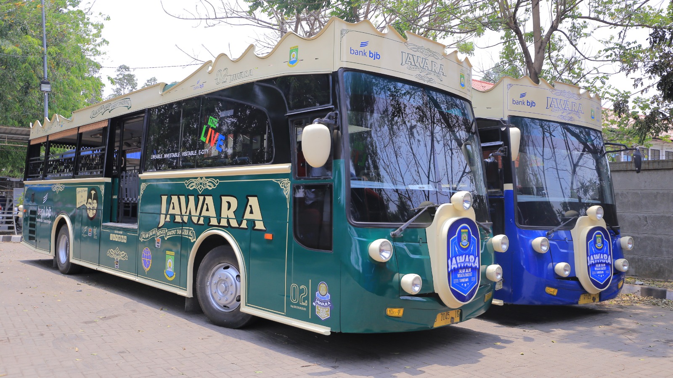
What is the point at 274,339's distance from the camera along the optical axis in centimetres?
599

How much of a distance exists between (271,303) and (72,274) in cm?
672

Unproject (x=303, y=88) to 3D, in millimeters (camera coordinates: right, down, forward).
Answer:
(-326, -1009, 5449)

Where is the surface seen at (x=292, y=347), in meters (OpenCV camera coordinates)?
(-0.46, 1.66, 5.68)

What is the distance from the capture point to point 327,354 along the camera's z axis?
5.46 meters

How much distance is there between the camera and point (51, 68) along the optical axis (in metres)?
23.5

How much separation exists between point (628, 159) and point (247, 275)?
83.6 feet

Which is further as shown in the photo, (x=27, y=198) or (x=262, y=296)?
(x=27, y=198)

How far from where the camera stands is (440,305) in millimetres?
5211

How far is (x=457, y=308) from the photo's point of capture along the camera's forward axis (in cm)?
534

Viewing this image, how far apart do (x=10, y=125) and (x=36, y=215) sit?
44.4ft

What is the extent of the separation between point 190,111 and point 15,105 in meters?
18.9

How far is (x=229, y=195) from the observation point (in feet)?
20.7

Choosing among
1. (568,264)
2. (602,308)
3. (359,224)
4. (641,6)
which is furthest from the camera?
(641,6)

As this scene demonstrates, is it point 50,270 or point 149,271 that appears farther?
point 50,270

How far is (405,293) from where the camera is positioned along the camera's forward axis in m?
4.95

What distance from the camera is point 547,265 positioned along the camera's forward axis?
272 inches

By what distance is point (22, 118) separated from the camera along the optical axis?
23.2 m

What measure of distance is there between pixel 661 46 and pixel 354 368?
9105mm

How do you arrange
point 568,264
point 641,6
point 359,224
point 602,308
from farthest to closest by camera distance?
1. point 641,6
2. point 602,308
3. point 568,264
4. point 359,224

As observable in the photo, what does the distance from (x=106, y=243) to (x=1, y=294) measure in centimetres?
165

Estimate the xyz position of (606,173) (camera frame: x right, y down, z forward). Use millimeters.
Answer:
(3892, -221, 7848)

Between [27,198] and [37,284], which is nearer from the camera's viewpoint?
[37,284]
